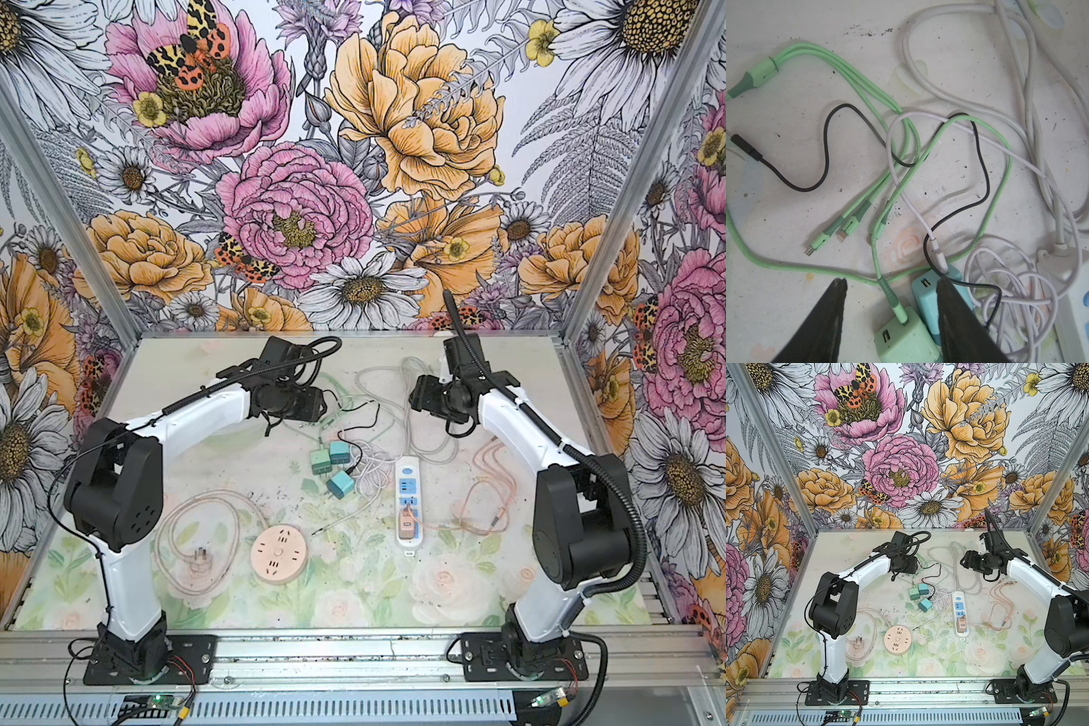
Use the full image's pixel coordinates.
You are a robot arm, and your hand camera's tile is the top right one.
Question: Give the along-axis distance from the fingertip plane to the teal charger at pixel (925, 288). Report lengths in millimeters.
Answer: 47mm

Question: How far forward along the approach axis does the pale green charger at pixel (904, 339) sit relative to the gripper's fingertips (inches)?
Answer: 1.0in

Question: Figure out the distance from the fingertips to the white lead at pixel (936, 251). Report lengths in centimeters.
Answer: 8.8cm

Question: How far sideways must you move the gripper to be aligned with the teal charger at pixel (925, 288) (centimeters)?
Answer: Right by 2.9cm

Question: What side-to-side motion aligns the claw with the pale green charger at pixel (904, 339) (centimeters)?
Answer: Right by 1.0cm

